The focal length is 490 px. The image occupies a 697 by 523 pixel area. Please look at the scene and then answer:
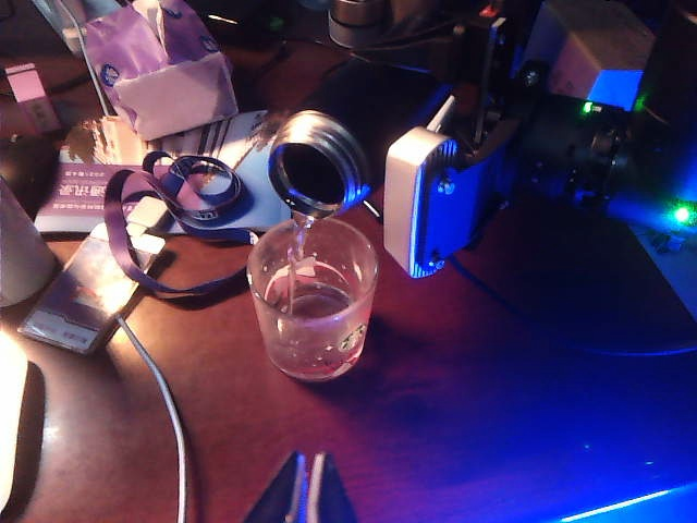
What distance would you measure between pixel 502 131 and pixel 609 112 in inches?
2.22

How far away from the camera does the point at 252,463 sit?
31.1 cm

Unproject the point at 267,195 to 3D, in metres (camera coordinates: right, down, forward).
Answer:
(-0.080, -0.059, 0.437)

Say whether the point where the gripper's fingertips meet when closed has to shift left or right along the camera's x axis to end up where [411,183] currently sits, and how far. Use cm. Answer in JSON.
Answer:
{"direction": "right", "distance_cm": 3.3}

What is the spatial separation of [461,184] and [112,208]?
0.31 meters

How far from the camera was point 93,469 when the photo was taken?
0.994ft

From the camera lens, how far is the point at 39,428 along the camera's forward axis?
315mm

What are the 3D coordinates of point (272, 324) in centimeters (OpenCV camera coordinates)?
(-5.1, 3.7, 29.4)

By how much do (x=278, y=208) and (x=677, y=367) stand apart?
33.9 cm

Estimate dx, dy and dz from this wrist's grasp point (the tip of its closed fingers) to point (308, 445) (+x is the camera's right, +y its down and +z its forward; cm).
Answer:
(-2.2, 8.0, 22.5)

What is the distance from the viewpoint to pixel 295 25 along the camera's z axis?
2.055 feet

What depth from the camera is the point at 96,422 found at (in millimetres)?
320

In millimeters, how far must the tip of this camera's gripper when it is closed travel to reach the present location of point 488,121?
210

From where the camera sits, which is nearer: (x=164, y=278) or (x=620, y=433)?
(x=620, y=433)

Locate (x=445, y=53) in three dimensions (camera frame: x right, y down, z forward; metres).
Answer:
(0.046, -0.108, 0.256)

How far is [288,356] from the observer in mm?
319

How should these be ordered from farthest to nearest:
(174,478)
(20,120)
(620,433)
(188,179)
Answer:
(20,120) > (188,179) > (620,433) > (174,478)

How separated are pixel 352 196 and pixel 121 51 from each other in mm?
315

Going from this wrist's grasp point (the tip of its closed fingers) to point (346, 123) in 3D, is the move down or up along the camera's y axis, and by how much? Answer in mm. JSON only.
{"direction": "up", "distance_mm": 106}

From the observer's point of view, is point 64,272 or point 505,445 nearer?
point 505,445

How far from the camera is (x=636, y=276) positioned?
0.42 meters

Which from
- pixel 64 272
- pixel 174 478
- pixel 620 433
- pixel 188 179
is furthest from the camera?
pixel 188 179

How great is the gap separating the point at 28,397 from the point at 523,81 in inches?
14.11

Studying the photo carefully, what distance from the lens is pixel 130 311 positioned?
1.213ft

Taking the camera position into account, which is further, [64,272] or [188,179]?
[188,179]

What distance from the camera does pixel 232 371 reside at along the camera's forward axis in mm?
347

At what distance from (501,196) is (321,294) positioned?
152mm
